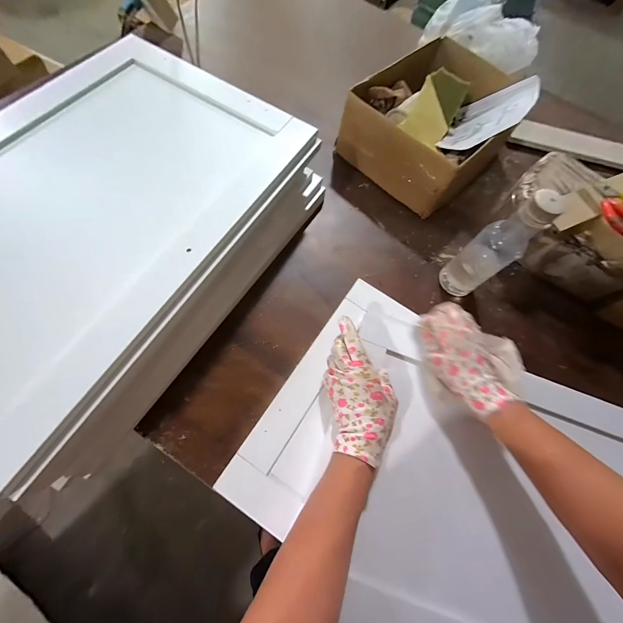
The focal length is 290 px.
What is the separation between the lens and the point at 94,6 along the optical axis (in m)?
1.720

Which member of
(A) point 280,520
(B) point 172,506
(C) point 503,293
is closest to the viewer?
(A) point 280,520

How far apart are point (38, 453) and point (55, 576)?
1104 millimetres

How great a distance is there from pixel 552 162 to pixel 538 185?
0.209 ft

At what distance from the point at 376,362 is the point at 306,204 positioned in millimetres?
303

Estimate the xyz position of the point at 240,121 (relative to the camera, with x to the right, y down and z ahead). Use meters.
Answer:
(-0.107, -0.285, 0.438)

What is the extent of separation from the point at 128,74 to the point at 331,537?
66.7 centimetres

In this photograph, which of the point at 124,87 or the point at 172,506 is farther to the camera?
the point at 172,506

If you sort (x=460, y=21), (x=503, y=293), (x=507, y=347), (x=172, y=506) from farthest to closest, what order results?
1. (x=172, y=506)
2. (x=460, y=21)
3. (x=503, y=293)
4. (x=507, y=347)

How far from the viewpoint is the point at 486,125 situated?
575 millimetres

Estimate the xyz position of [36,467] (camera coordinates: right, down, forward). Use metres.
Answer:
(-0.250, 0.141, 0.266)

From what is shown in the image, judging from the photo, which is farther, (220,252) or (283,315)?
(283,315)

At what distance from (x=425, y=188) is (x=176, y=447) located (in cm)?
57.6

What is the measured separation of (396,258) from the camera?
21.52 inches

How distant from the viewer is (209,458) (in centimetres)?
39.3

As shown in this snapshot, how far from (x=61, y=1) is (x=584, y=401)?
2.923 meters

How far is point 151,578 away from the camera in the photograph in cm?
98.8

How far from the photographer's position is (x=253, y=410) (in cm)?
42.2

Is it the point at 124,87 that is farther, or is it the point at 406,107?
the point at 406,107

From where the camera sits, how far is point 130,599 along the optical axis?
37.19 inches

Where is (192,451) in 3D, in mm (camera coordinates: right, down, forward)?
(-161, 188, 393)

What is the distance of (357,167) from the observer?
0.600 meters

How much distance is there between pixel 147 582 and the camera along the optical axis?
98.0 cm
